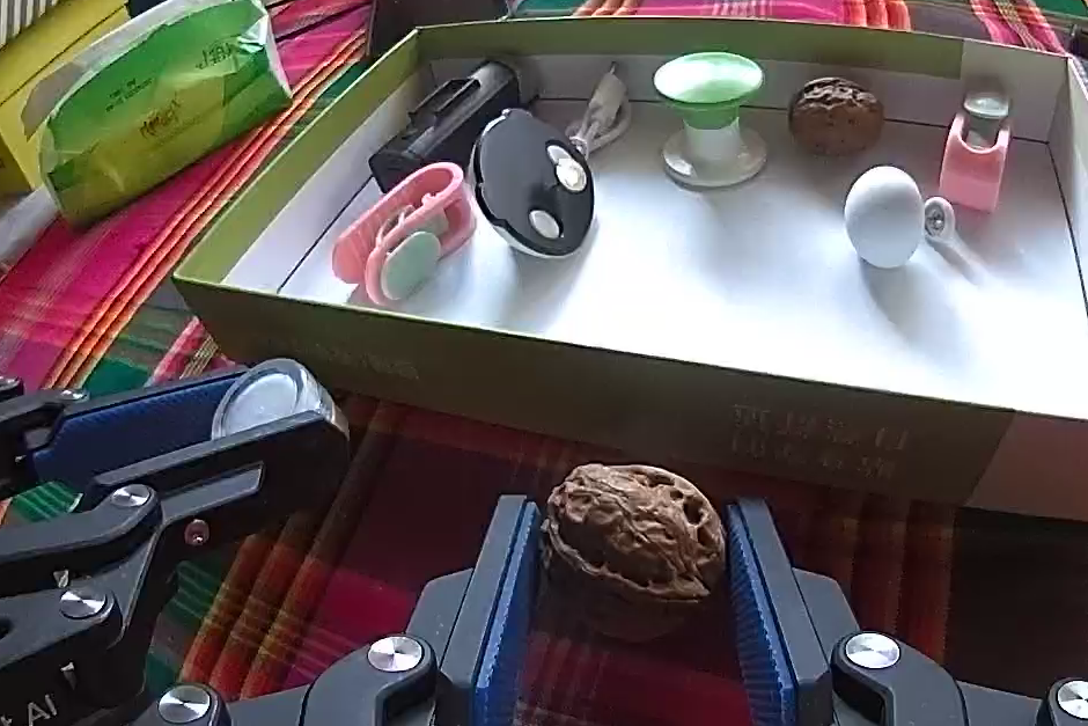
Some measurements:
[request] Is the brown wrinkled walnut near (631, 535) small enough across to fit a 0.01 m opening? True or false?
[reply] False.
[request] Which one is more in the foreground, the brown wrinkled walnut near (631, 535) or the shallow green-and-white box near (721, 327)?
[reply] The brown wrinkled walnut is closest.
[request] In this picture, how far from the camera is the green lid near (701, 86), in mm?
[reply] The camera is 198 mm from the green lid near (701, 86).
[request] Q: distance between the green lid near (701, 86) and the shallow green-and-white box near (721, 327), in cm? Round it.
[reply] That's roughly 7 cm.
